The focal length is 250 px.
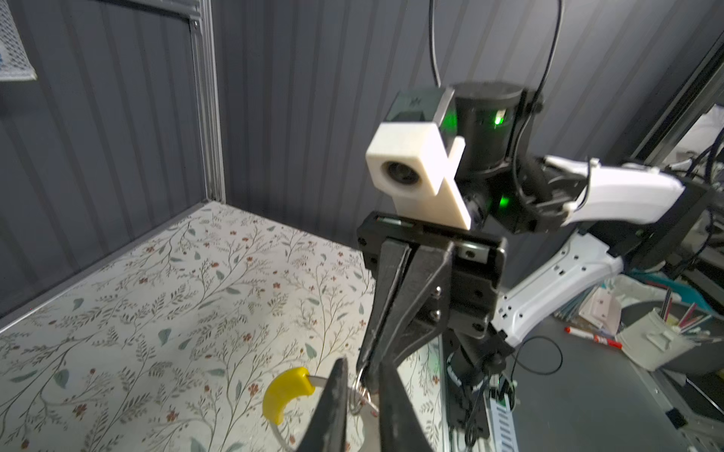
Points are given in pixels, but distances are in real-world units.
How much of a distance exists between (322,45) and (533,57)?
0.437 metres

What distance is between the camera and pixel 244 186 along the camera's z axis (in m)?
0.798

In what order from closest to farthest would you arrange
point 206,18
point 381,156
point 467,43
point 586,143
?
point 381,156
point 467,43
point 586,143
point 206,18

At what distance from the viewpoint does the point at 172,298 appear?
1.628 ft

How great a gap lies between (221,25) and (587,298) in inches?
44.82

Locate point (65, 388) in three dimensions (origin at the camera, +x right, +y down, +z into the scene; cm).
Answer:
(-41.5, 21.3, 35.5)

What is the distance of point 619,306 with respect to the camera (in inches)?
29.23

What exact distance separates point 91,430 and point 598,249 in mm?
730

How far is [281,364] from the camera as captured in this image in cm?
44.7

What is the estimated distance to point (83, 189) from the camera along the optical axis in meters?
0.479

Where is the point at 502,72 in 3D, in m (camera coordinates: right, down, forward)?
(0.287, -0.295, 0.520)

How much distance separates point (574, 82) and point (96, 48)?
0.884 metres

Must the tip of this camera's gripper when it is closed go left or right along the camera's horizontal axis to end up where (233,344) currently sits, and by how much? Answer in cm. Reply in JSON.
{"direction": "left", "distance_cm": 22.9}

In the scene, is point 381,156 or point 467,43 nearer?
point 381,156

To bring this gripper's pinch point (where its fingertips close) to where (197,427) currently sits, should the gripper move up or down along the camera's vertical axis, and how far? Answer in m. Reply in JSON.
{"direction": "down", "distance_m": 0.213}

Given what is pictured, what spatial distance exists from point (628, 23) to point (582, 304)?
1.992 feet

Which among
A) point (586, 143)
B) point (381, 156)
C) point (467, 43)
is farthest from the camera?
point (586, 143)

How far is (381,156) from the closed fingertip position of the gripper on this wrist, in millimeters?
87

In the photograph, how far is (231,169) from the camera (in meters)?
0.781

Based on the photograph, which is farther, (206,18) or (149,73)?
(206,18)

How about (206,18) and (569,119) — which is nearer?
(569,119)

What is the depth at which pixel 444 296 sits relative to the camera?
16.7 cm

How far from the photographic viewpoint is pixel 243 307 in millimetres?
516

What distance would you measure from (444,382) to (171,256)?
2.081 ft

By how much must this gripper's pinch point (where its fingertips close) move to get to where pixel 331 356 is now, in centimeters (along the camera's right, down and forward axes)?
(-5.7, 17.8, 38.4)

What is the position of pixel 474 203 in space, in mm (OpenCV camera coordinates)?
(104, -20, 234)

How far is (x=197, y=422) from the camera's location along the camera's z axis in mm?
358
